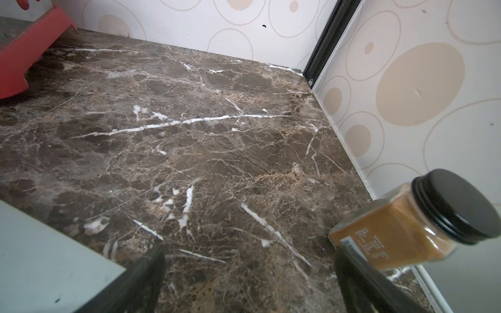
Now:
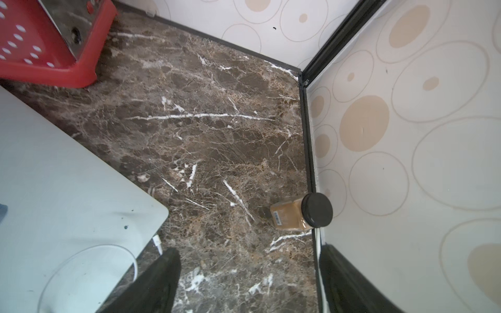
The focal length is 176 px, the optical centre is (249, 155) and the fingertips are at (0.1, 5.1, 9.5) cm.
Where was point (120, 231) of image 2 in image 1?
out of view
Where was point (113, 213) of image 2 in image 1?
out of view
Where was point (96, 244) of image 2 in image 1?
out of view
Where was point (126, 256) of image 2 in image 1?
out of view
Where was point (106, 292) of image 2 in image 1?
out of view
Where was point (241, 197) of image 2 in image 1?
[277, 227]
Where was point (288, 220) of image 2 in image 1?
[387, 246]
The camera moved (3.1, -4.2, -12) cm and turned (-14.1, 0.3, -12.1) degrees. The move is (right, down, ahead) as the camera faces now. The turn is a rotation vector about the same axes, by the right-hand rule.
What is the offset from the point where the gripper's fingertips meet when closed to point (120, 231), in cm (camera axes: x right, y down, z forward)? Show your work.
Same point in image 1: out of view, so can't triangulate
Estimated depth ≈ 22.7 cm
Right of the camera ≈ -16.7 cm
Down from the camera ≈ 9.2 cm
From the fingertips = (right, down, depth) - fingertips = (-16.7, 9.2, 22.7) - (0.1, 5.1, 9.5) = (-16.8, 4.1, 13.2) cm
Between the fingers? no
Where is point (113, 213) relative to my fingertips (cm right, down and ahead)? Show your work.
Same point in image 1: out of view, so can't triangulate
Estimated depth ≈ 22.9 cm
Right of the camera ≈ -17.9 cm
Down from the camera ≈ 7.1 cm
From the fingertips = (right, down, depth) - fingertips = (-17.9, 7.1, 22.9) - (0.1, 5.1, 9.5) = (-18.0, 2.0, 13.4) cm
Between the fingers? no
